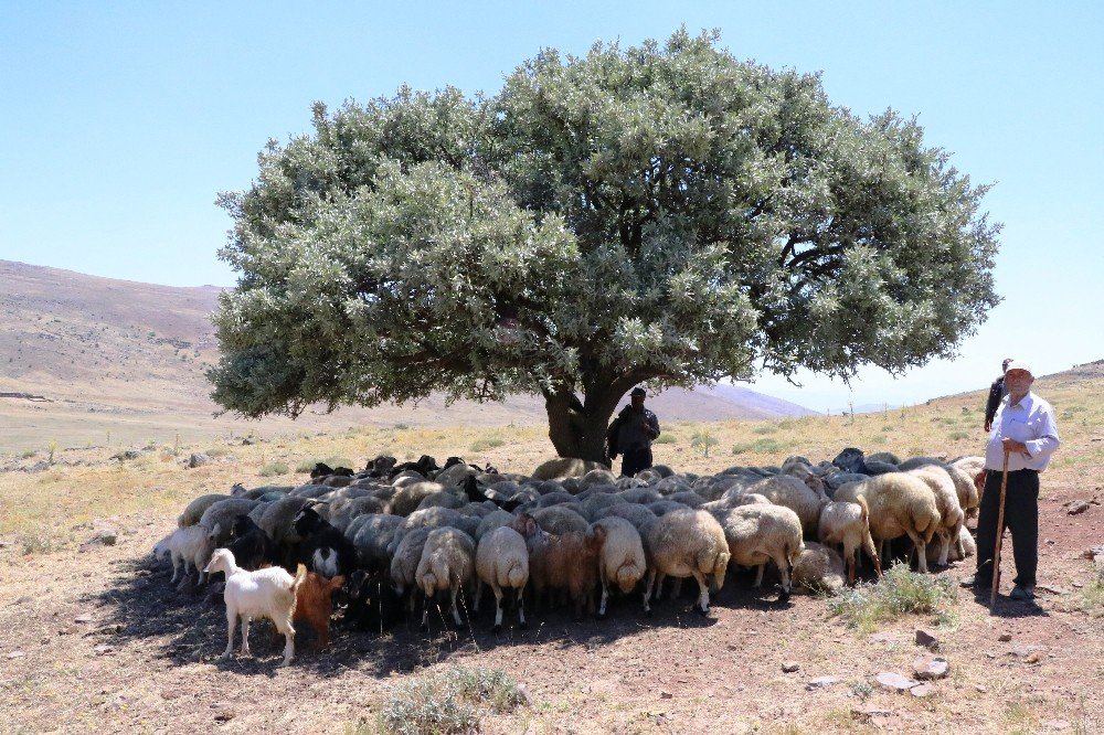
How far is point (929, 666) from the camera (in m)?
5.910
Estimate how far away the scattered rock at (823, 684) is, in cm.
603.1
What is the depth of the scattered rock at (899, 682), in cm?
576.6
